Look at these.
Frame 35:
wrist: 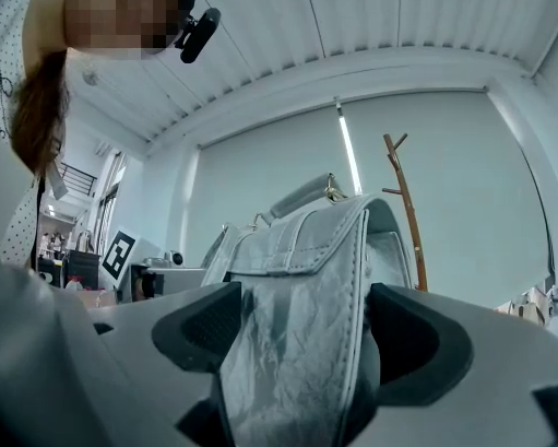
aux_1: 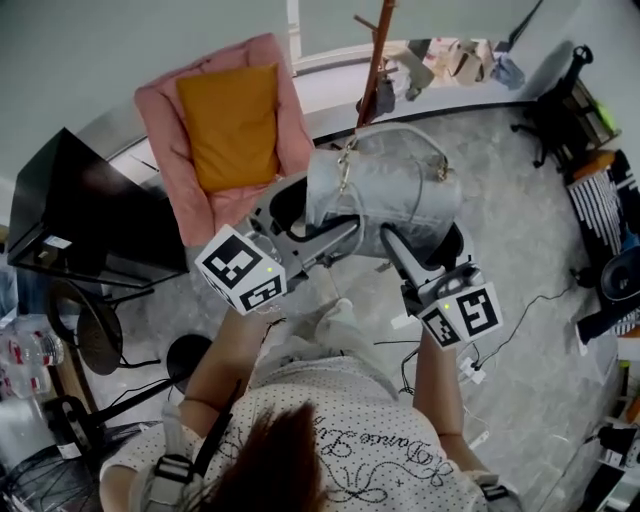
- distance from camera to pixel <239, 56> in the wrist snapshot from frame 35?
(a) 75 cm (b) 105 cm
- (b) 105 cm
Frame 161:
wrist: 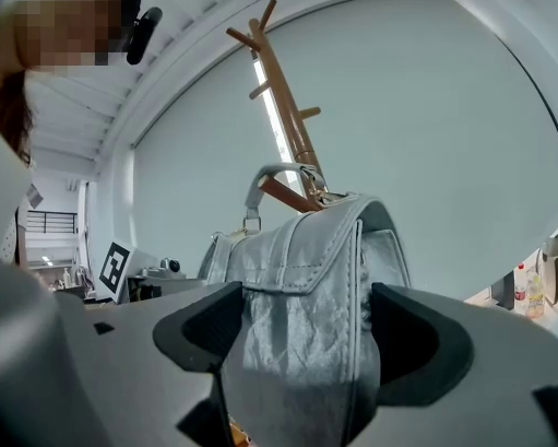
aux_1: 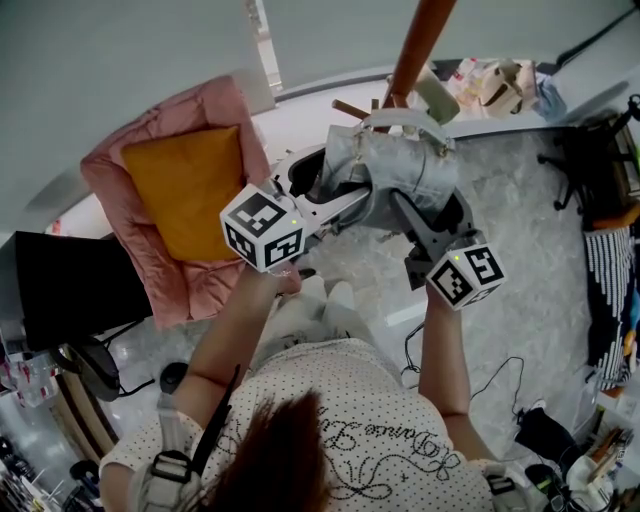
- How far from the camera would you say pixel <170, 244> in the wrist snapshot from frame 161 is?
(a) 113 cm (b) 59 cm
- (a) 113 cm
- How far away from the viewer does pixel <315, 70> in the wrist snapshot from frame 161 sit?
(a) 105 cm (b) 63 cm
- (b) 63 cm
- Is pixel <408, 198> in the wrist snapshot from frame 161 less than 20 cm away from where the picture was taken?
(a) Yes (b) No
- (b) No
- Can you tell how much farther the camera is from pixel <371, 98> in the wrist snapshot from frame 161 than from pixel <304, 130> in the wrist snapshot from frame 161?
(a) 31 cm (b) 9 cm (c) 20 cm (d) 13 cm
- (a) 31 cm
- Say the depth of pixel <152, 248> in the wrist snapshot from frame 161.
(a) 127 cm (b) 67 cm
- (a) 127 cm
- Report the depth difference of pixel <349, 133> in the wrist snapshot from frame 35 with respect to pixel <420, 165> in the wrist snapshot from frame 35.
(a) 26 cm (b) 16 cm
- (a) 26 cm
